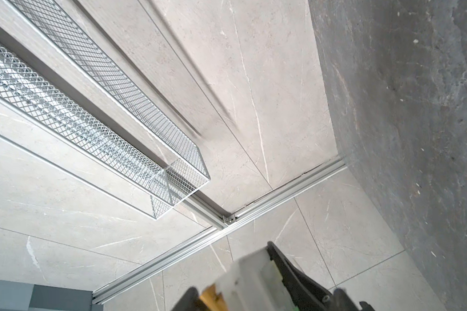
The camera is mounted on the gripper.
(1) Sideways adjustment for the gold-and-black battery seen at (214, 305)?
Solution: 1.5 cm to the left.
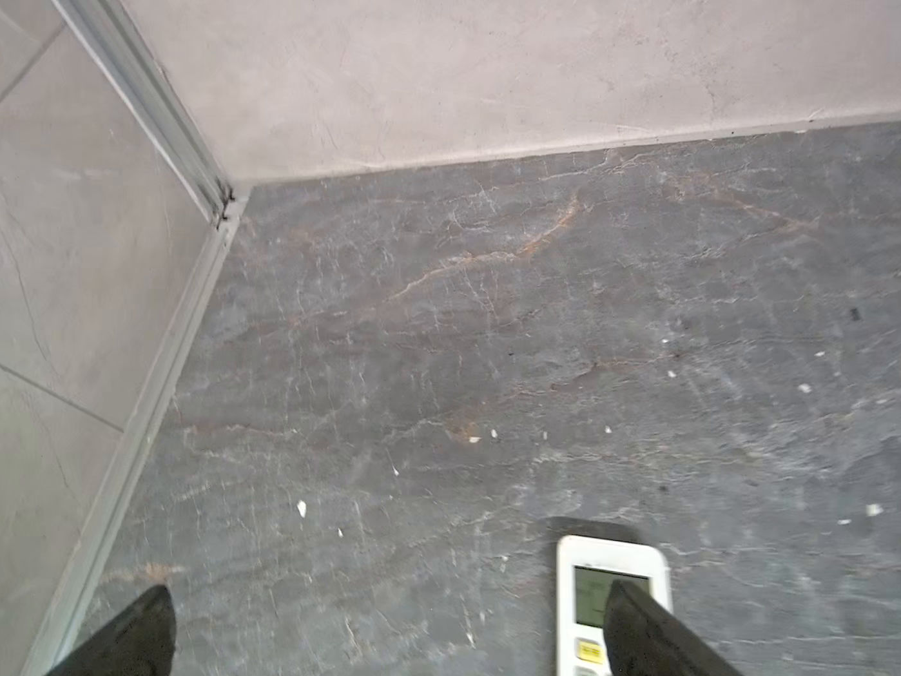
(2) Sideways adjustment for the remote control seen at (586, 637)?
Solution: 10.8 cm to the right.
